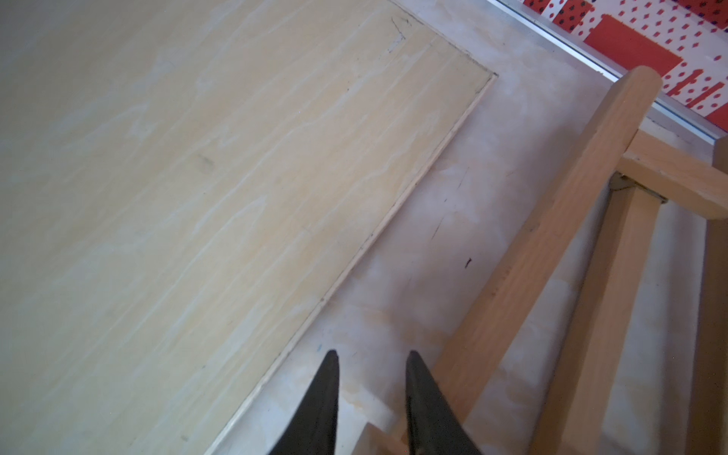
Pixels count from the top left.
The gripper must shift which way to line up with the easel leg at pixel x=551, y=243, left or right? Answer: right
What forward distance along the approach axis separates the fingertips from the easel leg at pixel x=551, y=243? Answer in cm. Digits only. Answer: 5.0
